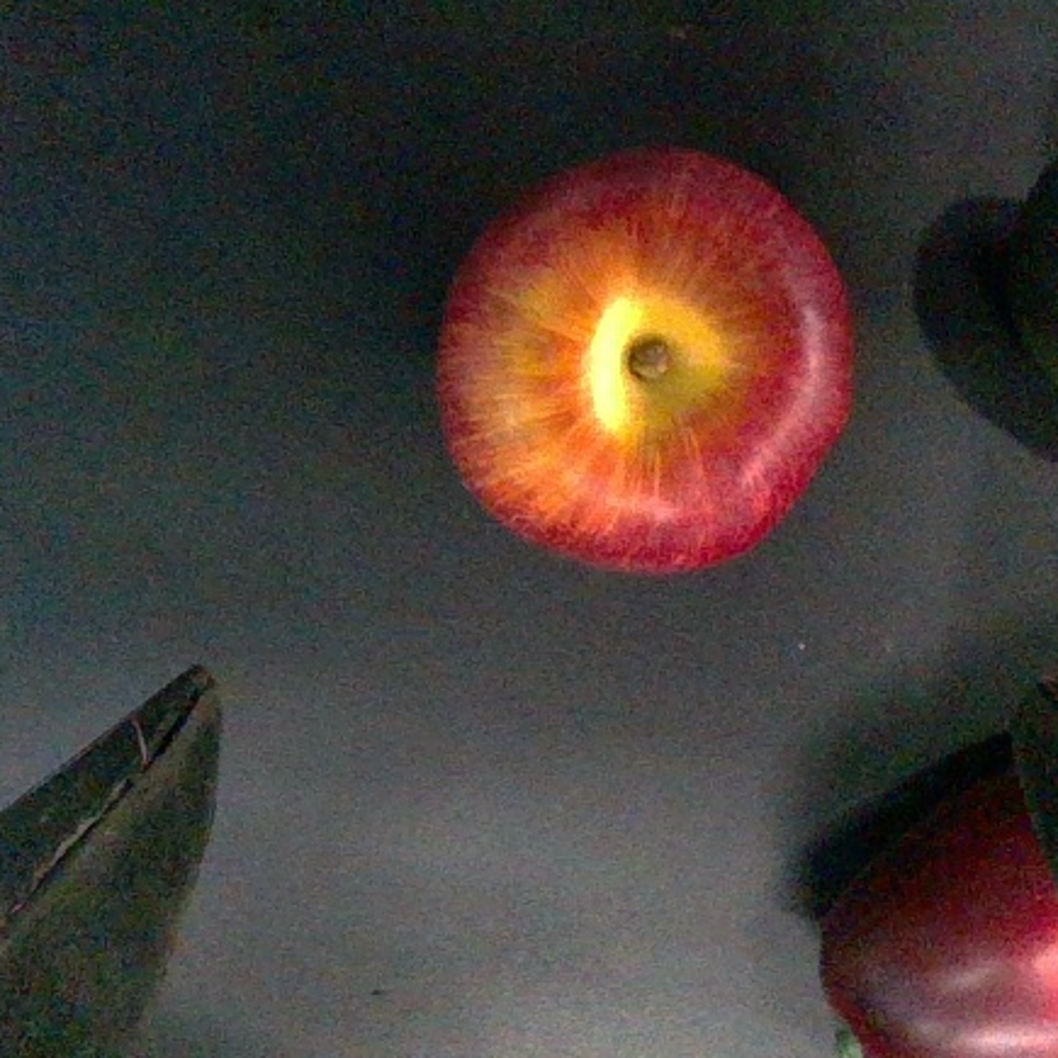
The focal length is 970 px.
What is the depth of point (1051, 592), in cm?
23.6
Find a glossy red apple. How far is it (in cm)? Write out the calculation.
Location: (643, 383)
Endpoints: (645, 152), (645, 570)
Size in pixels = 570 - 152 = 418 px
Physical size ~ 7.4 cm
Depth = focal length * physical size / size in pixels = 970 * 7.4 / 418 = 17.2 cm
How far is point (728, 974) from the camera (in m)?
0.233
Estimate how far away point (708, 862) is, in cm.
23.3
